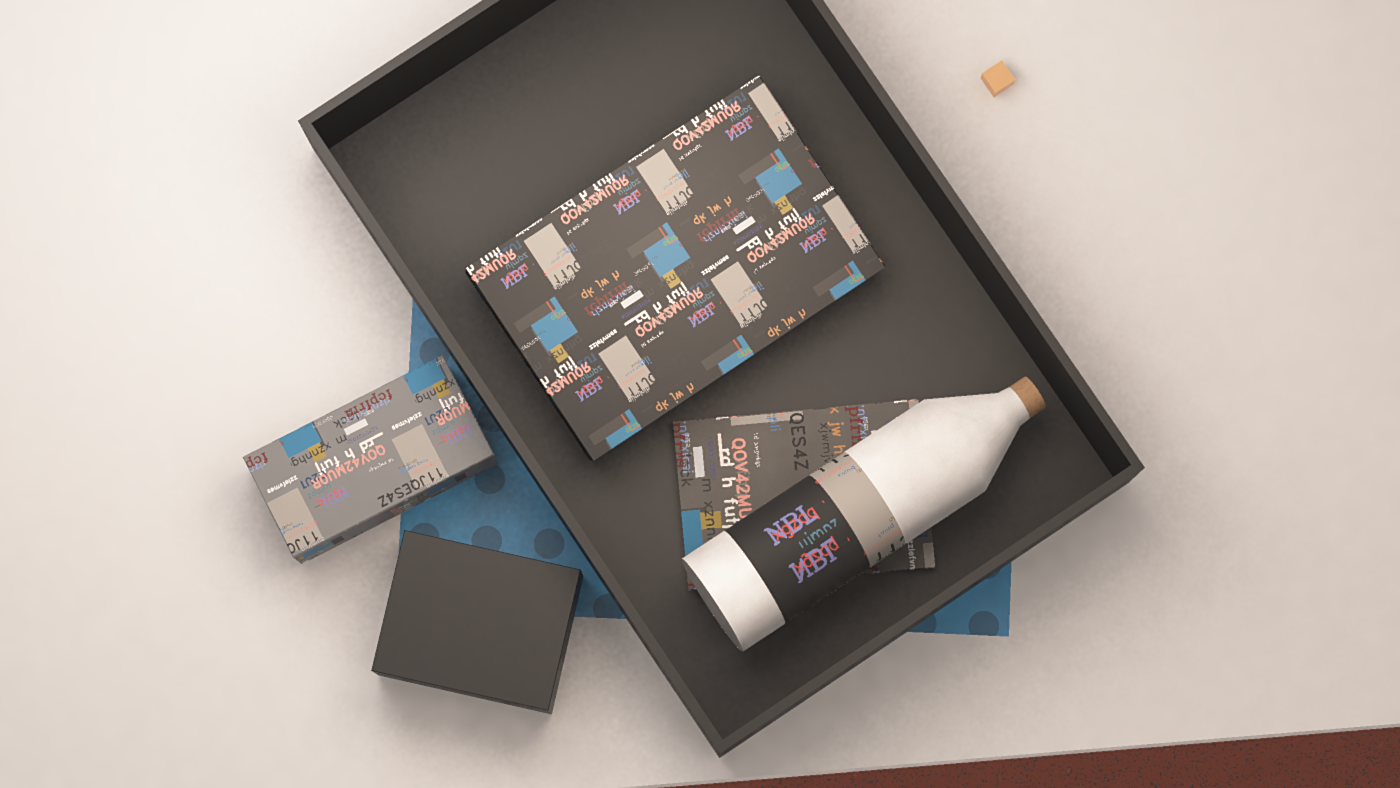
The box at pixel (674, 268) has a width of 0.18 meters.
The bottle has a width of 0.09 meters.
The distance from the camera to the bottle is 2.97 meters.
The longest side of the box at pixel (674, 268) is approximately 0.28 meters.
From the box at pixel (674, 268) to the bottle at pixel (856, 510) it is 0.25 meters.
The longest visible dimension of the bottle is 0.32 meters.
